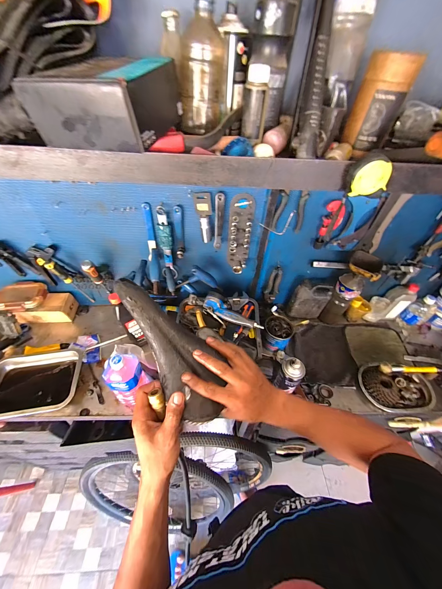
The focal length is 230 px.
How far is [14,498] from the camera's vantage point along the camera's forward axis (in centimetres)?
112.7

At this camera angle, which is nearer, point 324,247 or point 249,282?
point 324,247

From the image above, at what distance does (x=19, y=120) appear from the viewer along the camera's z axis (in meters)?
0.322

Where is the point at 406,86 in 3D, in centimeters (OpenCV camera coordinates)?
(32.7, -36.5, 39.5)

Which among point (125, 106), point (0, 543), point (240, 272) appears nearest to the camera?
point (125, 106)

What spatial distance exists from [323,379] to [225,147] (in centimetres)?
72.2

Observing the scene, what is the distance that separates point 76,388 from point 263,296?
705 mm

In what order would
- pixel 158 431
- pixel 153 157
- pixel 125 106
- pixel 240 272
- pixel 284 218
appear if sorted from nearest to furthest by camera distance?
pixel 125 106 < pixel 158 431 < pixel 153 157 < pixel 284 218 < pixel 240 272

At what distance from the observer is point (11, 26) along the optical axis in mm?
295

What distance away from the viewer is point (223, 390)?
344 millimetres

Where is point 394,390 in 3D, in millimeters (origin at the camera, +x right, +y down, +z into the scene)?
(535, 294, 693)

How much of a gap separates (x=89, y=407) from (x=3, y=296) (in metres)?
0.496

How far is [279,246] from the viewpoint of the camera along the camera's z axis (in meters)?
0.739

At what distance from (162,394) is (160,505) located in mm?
145

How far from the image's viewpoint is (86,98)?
27.8 cm

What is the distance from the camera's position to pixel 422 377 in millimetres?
739

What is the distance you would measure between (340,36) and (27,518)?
6.693 ft

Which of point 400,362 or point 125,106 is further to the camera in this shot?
point 400,362

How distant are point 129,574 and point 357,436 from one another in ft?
1.236

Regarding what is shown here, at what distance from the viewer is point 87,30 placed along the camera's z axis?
0.356 m

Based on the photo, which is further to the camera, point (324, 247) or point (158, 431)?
point (324, 247)

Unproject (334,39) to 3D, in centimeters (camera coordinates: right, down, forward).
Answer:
(20.0, -45.0, 39.7)

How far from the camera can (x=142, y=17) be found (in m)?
0.415
